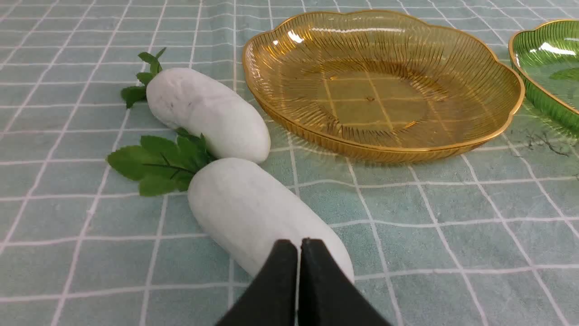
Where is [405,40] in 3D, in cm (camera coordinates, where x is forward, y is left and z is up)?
(44.5, -12.4, 13.8)

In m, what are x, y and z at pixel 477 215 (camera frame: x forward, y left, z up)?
(0.295, -0.134, -0.034)

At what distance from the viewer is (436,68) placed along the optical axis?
0.436 m

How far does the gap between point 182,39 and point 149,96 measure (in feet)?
0.601

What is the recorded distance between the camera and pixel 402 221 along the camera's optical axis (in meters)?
0.287

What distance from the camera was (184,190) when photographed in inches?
11.71

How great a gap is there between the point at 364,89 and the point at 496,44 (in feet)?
0.687

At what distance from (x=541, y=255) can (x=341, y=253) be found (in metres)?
0.148

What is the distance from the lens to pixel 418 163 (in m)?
0.332

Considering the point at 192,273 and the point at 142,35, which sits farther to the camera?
the point at 142,35

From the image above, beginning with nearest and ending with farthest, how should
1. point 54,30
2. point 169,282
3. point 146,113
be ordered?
point 169,282, point 146,113, point 54,30

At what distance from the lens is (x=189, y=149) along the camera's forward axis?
0.296 metres

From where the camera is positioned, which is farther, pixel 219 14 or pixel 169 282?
pixel 219 14

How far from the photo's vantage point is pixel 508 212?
29.8 centimetres

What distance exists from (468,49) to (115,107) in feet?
1.146

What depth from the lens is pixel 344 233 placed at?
0.275m

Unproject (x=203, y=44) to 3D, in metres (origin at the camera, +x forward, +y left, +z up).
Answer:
(0.474, 0.102, 0.143)

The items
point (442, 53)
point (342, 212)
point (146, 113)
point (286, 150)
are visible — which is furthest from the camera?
point (442, 53)

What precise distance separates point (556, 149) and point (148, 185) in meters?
0.337

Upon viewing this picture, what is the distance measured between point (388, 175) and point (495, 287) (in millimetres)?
107

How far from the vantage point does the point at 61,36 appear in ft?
1.549

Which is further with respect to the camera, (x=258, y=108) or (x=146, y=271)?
(x=258, y=108)

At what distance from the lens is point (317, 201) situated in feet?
0.968
